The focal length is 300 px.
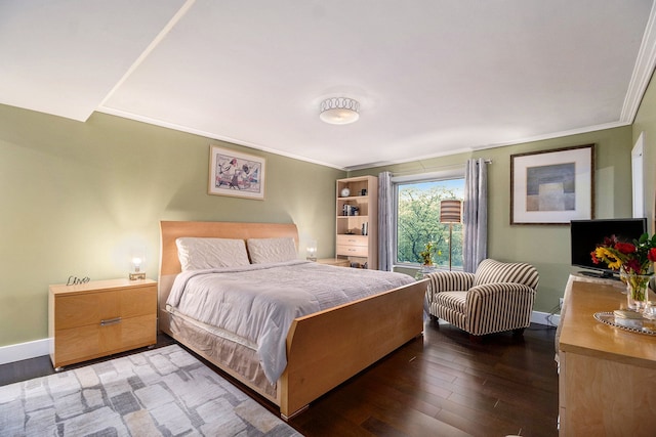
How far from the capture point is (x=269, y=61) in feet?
7.38

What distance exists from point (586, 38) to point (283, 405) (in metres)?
3.04

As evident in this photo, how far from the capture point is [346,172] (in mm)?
6238

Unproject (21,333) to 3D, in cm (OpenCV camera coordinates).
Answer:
(-279, 104, 276)

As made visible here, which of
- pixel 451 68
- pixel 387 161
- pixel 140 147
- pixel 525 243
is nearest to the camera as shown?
pixel 451 68

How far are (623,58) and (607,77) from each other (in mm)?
302

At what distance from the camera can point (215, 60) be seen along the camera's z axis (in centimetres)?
225

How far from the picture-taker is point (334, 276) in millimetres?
3092

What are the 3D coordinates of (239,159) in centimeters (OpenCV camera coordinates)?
(-128, -86, 438)

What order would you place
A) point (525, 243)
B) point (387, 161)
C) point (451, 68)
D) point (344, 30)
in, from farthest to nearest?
1. point (387, 161)
2. point (525, 243)
3. point (451, 68)
4. point (344, 30)

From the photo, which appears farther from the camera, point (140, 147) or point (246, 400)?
point (140, 147)

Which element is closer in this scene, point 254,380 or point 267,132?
point 254,380

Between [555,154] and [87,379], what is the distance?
5.42 meters

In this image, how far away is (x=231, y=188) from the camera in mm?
4301

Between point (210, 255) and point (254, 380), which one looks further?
point (210, 255)

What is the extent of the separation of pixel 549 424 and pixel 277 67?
10.0ft

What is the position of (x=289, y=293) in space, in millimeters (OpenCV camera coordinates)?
(-287, 559, 2273)

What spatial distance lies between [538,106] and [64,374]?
490cm

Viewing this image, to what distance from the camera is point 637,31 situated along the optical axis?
1.86 metres

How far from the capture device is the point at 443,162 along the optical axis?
4.90 m

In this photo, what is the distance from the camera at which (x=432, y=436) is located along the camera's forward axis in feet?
5.88

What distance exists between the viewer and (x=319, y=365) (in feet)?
6.98

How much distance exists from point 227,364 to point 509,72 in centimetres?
321
